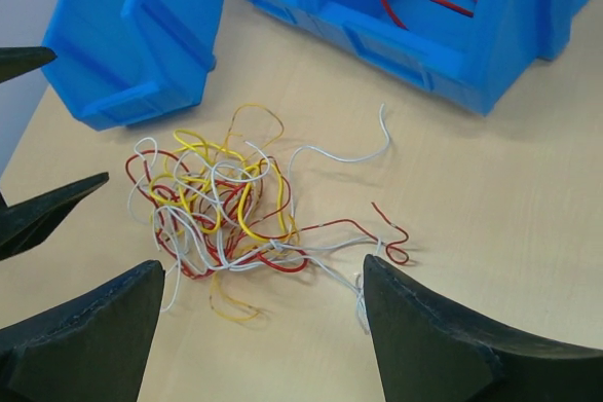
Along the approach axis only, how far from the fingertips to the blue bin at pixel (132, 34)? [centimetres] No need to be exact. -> 26 cm
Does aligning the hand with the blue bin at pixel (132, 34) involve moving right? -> Nope
